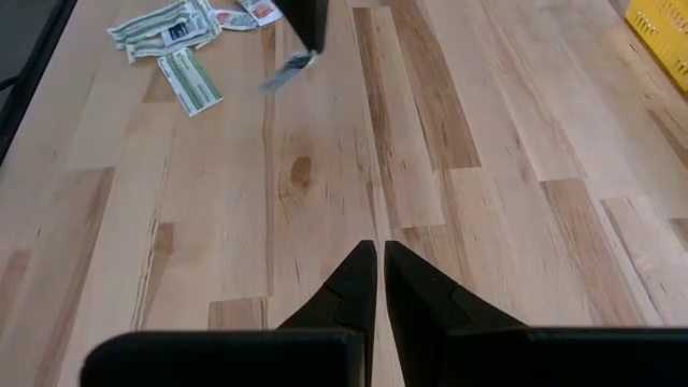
How far from the camera would you say the spot at pixel (605,105) is? Roughly is fine.

34 centimetres.

Say whether the spot at pixel (141,198) sits closer to the lens than the spot at pixel (98,33) does.

Yes.

Which of these is closer to the viewer: the spot at pixel (74,240) or the spot at pixel (478,112)?

The spot at pixel (74,240).

Give me the depth of the spot at pixel (582,188). Roughly is fine.

29 centimetres.

Estimate the camera's range to the spot at pixel (490,63). Roughly is fine.

36 centimetres.

What is the Euclidean distance between the spot at pixel (582,188) and the spot at pixel (98,33)? Roughly is fine.

50 centimetres.

Judging from the image, how far is the spot at pixel (141,198) from the spot at pixel (478,112)? Roughly is fine.

30 centimetres.

